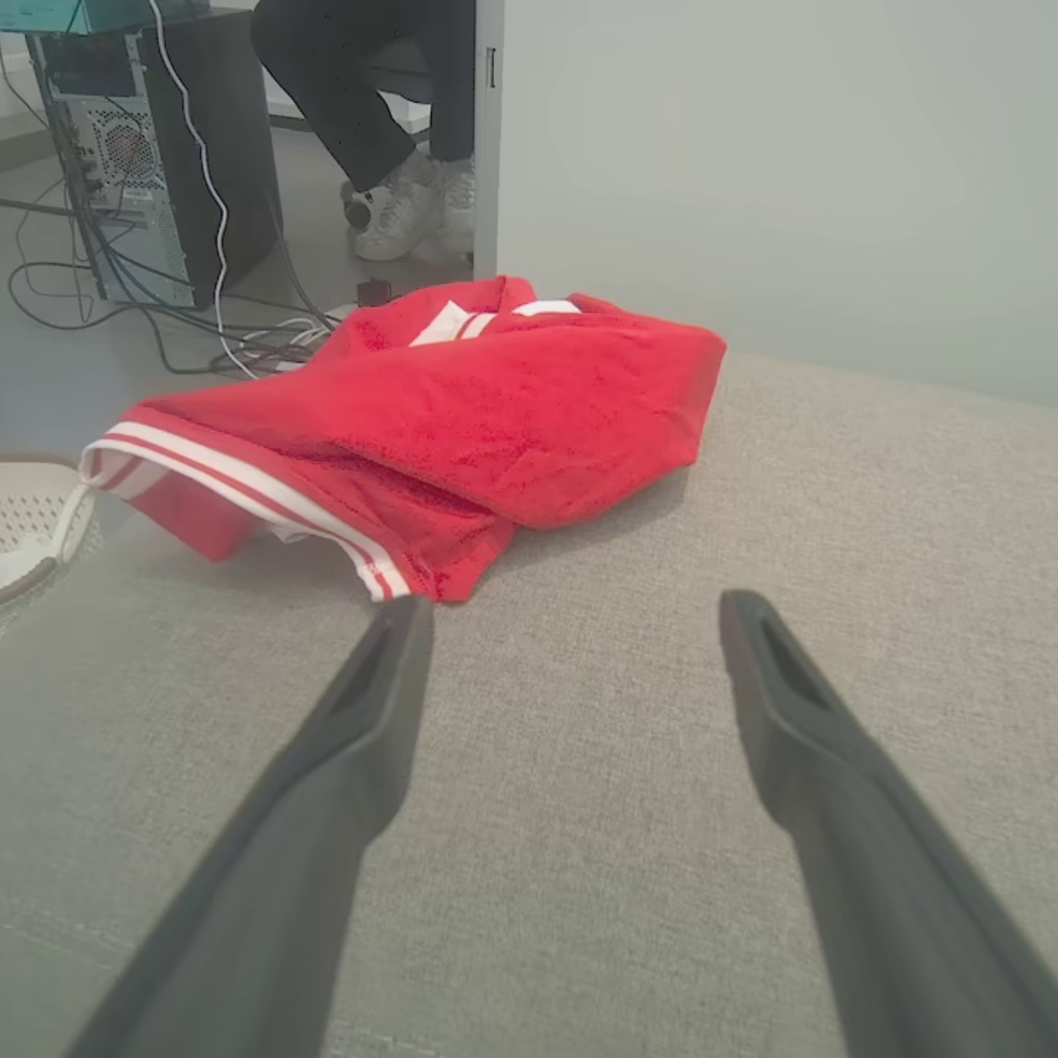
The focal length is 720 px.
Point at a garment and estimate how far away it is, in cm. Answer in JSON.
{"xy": [473, 419], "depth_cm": 27.8}
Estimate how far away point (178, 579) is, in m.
0.309
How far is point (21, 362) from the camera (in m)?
1.268
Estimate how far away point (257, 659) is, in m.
0.277
